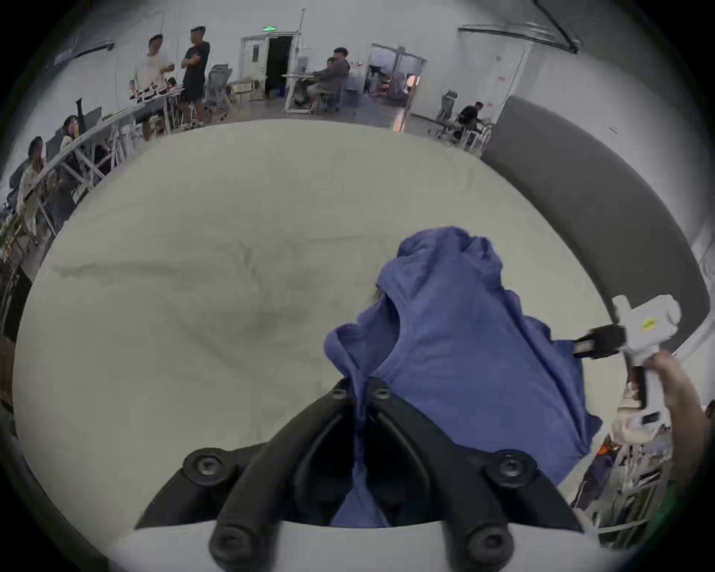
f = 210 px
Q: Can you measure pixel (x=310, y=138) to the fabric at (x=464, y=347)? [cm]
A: 76.9
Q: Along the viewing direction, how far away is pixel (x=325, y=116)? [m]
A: 2.952
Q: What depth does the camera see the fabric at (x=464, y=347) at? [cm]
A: 19.1
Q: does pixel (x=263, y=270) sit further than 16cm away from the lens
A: Yes
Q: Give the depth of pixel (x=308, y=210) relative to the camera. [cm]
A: 35.6
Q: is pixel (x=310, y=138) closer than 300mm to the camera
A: No
